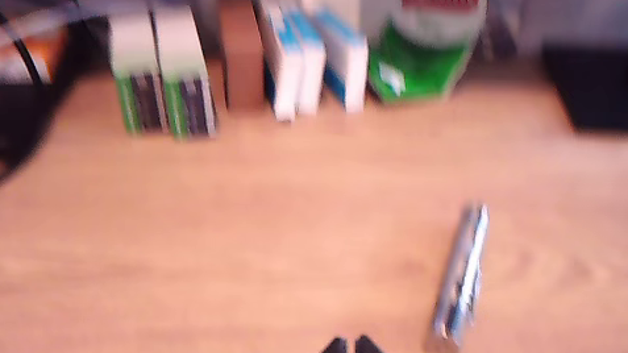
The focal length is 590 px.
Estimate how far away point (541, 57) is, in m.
0.584
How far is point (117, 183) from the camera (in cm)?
39.0
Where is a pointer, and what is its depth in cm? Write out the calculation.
Location: (460, 278)
Opposite edges: (443, 275), (481, 283)
Span in pixels = sqrt((481 - 443)^2 + (283 - 275)^2) = 39 px
Physical span ≈ 1.9 cm
Distance from the camera = focal length * physical span / span in pixels = 590 * 1.9 / 39 = 28.7 cm
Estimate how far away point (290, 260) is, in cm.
33.1
